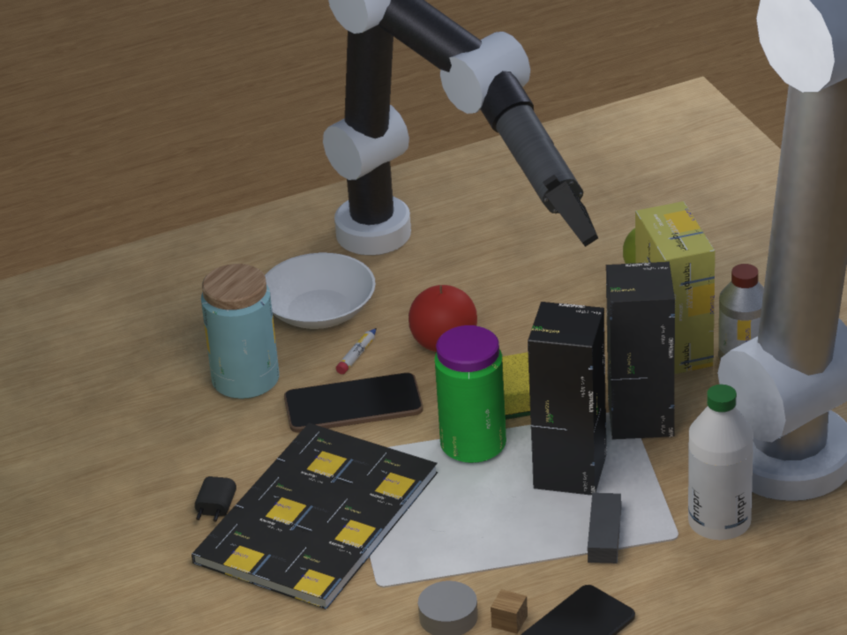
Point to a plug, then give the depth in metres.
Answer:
[214,496], 2.783 metres

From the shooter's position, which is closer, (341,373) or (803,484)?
(803,484)

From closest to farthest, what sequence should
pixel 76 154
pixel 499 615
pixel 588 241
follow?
pixel 499 615 < pixel 588 241 < pixel 76 154

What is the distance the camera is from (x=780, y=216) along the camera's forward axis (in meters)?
2.57

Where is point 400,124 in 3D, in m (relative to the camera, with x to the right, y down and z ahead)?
(-0.028, -0.232, 3.105)

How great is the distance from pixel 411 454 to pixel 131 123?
7.383 feet

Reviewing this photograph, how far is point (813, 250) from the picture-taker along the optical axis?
8.445ft

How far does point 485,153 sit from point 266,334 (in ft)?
1.79

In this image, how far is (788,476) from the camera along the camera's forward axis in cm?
274.0

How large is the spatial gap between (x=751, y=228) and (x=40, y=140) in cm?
211.8

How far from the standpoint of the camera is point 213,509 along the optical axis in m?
2.78

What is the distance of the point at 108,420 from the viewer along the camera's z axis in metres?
2.94

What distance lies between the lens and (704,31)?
5.13m

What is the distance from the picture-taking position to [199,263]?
10.417ft

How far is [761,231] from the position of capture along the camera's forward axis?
316.3 cm

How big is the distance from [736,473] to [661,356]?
7.14 inches

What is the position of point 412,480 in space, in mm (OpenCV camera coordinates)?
(-12, 176, 2796)

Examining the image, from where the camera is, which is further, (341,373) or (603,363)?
(341,373)

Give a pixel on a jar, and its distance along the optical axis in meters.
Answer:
(239, 331), 2.889 meters
